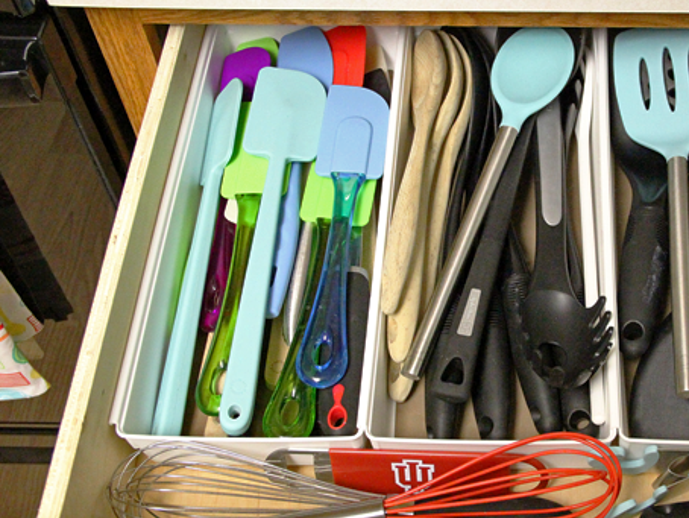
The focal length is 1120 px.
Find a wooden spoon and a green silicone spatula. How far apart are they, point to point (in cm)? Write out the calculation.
Wooden spoon: pixel (418, 260), depth ≈ 67.8 cm
Green silicone spatula: pixel (281, 148), depth ≈ 70.9 cm
Gap across the image ≈ 11.5 cm
Depth gap = 70.9 − 67.8 = 3.1 cm
Straight-line distance = √(gap across the image² + depth gap²) = √(11.5² + 3.1²) = 11.9 cm
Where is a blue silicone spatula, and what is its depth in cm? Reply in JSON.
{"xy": [671, 145], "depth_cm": 71.1}
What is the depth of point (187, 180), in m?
0.695
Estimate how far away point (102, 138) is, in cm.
70.6
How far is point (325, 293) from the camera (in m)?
0.669
